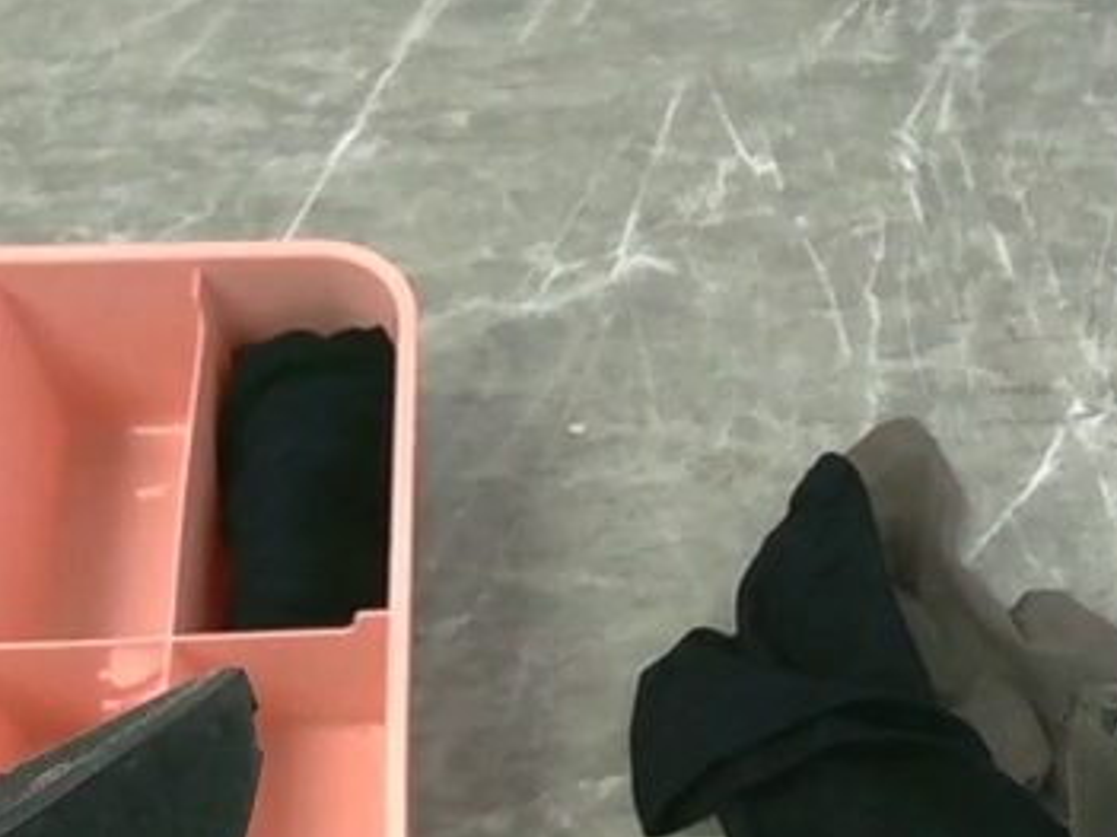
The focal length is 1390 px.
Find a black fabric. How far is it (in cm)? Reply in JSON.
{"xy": [310, 402], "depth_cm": 40.5}
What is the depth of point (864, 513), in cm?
40.9
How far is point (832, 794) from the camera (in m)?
0.38
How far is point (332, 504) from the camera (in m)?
0.39
